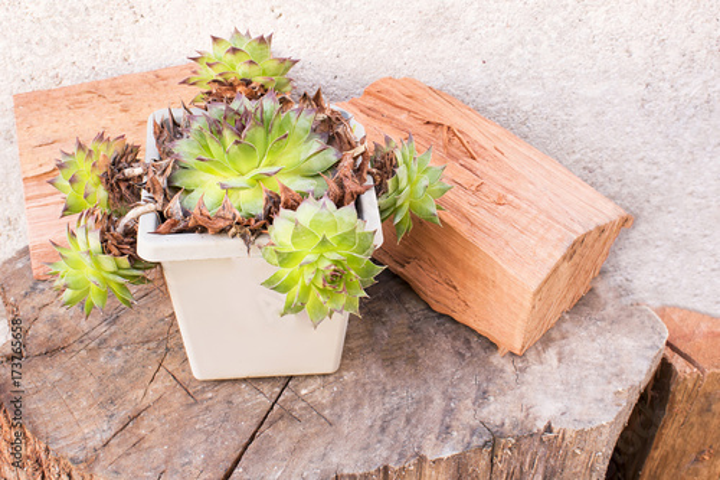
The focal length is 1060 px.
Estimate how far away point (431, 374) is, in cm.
56.3
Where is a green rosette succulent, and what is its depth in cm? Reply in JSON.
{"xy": [249, 154], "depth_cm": 47.0}
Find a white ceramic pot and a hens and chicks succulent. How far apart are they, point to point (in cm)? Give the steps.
White ceramic pot: at (241, 300), depth ≈ 50.2 cm
Hens and chicks succulent: at (246, 178), depth ≈ 47.4 cm
Offset in the image plane ≈ 5.7 cm
Depth offset = 50.2 - 47.4 = 2.8 cm
Total distance = sqrt(offset in the image plane^2 + depth offset^2) = sqrt(5.7^2 + 2.8^2) = 6.4 cm
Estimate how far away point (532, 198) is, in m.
0.576
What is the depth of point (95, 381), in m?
0.553
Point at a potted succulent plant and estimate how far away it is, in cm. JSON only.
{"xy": [242, 215], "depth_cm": 47.1}
